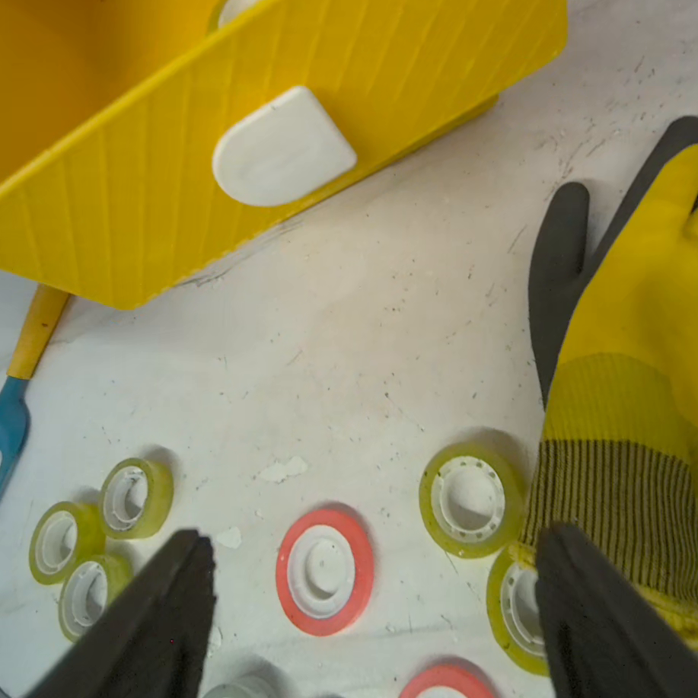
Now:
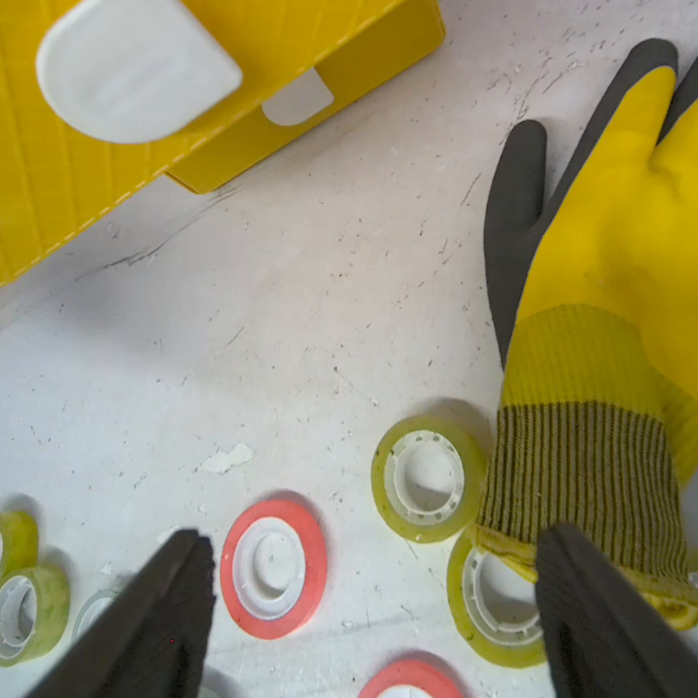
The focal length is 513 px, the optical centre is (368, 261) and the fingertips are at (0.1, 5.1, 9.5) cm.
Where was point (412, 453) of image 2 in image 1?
[456, 476]
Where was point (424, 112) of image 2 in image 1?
[475, 166]
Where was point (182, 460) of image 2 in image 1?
[241, 468]
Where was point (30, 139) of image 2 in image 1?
[188, 200]
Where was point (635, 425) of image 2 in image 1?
[664, 465]
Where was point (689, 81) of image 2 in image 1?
out of view
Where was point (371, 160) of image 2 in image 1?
[424, 206]
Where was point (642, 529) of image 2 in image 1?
[667, 556]
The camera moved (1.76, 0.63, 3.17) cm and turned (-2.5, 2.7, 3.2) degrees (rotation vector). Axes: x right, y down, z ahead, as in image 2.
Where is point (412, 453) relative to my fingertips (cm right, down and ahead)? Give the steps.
Match in image 1: (456, 476)
Lens distortion: small
Corrected for the turn = (456, 476) rotated by (2.5, -2.7, -3.2) degrees = (441, 444)
Parallax in x = 441 - 412 = 29 px
Pixels from centre = 441 - 368 = 73 px
Depth = (focal length · move right - pixels from centre · move ahead) / parallax = (513 · 1.76 - 73 · 3.17) / 29 = (902.88 - 231.41) / 29 = 671.47 / 29 = 23.2 cm
Right of the camera ≈ 2.0 cm
Down from the camera ≈ 8.1 cm
Offset = (right, down, depth) - fingertips = (2.0, 8.1, 23.2) - (0.1, 5.1, 9.5) = (1.9, 3.0, 13.7) cm
Between the fingers? no
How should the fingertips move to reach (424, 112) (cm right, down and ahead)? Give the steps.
Match in image 1: (475, 166)
Lens distortion: small, but non-square pixels can throw off triangulation
Estimated depth ≈ 30.4 cm
Right of the camera ≈ 3.3 cm
Down from the camera ≈ -8.2 cm
Offset = (right, down, depth) - fingertips = (3.3, -8.2, 30.4) - (0.1, 5.1, 9.5) = (3.2, -13.3, 20.9) cm
Between the fingers? no
